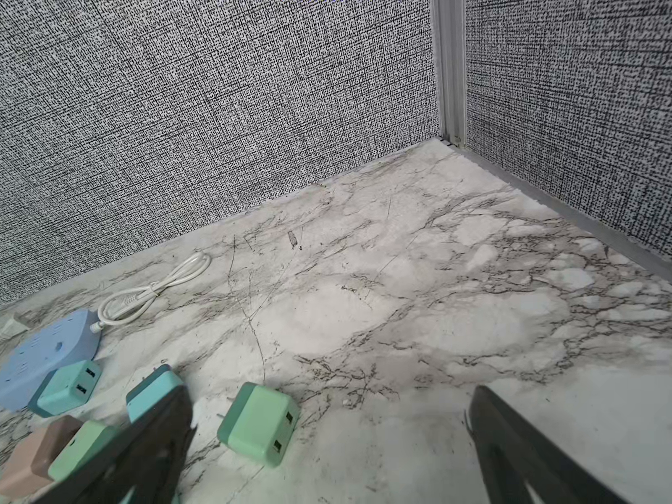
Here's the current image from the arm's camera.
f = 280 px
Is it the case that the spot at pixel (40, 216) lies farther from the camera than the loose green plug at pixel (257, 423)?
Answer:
yes
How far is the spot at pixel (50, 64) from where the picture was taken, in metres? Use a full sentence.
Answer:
The spot at pixel (50, 64) is at a depth of 0.405 metres.
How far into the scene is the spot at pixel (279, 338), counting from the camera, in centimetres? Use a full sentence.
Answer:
In camera coordinates, the spot at pixel (279, 338) has a depth of 28.8 centimetres.
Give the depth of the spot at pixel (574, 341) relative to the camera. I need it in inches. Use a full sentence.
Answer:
Measured from the camera, the spot at pixel (574, 341) is 8.1 inches away.
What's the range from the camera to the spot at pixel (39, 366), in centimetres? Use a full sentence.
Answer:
The spot at pixel (39, 366) sits 31.9 centimetres from the camera.
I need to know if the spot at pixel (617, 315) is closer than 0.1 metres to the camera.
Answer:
no
